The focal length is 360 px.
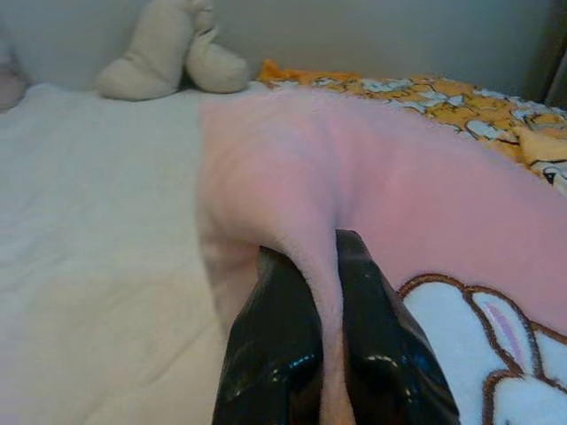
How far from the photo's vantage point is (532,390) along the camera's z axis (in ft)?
0.325

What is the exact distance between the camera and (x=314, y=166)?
0.107 m

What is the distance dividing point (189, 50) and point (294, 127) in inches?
44.32

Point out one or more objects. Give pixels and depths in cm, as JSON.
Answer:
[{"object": "cream soft toy", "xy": [169, 53], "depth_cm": 107.1}, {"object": "white bunny", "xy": [492, 355], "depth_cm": 9.9}]

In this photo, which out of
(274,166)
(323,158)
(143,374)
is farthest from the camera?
(143,374)

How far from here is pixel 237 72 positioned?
1131 mm

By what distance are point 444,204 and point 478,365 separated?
5.9 cm

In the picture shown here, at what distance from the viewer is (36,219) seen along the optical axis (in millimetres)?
542

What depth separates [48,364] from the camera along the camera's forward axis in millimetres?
337

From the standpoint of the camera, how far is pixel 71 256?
1.540ft

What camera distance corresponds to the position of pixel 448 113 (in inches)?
39.40

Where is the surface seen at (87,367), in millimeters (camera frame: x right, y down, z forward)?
(-187, 146, 337)

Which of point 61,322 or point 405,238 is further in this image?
point 61,322

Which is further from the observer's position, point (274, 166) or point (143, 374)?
point (143, 374)

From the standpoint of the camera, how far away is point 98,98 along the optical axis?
106.0 cm

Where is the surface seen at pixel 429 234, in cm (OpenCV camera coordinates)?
(5.0, 0.8, 12.5)

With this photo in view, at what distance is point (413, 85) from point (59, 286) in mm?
1258

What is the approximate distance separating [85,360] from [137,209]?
11.03 inches
